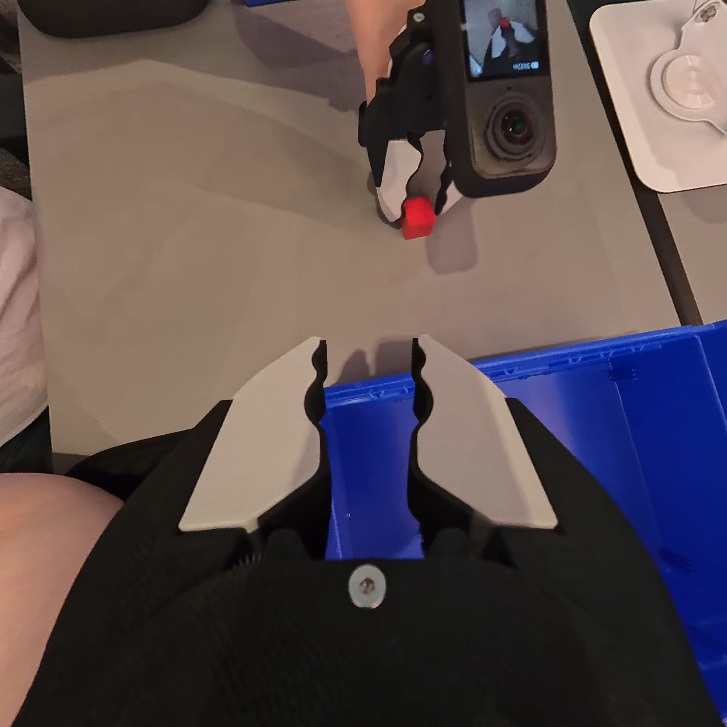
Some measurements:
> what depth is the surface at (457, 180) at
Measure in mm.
The surface at (457, 180) sits 151 millimeters from the camera.
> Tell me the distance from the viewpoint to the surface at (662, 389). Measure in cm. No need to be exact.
Looking through the camera, the surface at (662, 389) is about 25 centimeters away.
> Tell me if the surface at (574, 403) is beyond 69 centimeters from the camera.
No
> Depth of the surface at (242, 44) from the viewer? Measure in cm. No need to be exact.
The camera is separated from the surface at (242, 44) by 34 centimeters.
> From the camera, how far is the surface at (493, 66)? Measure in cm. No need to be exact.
Measured from the camera, the surface at (493, 66) is 13 centimeters away.
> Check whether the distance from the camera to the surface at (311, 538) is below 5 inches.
No
